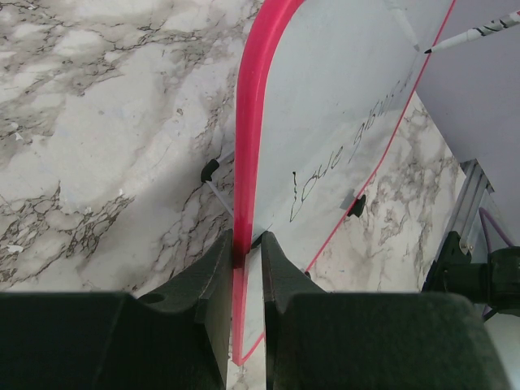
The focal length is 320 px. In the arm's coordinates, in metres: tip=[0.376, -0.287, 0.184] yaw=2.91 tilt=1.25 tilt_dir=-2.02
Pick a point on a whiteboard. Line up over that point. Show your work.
Whiteboard: pixel (331, 68)
Going straight down, the gripper lands at: (155, 268)
Offset right in the picture ≈ 0.000 m
Offset up in the picture ≈ 0.054 m
Picture right, in the arm's axes = (cos(yaw), sin(yaw)) = (cos(2.91), sin(2.91)) = (-0.973, 0.230)
Picture up, in the arm's axes = (-sin(yaw), cos(yaw)) = (-0.230, -0.973)
Move = offset right × picture right + offset up × picture up = 0.000 × (-0.973, 0.230) + 0.054 × (-0.230, -0.973) = (-0.012, -0.053) m
Goal = tip + move = (0.376, -0.287) + (-0.012, -0.053) = (0.364, -0.340) m
Distance to move = √((-0.012)² + (-0.053)²) = 0.054 m
Already lined up (within 0.02 m)? 0.054 ≥ 0.02, so no
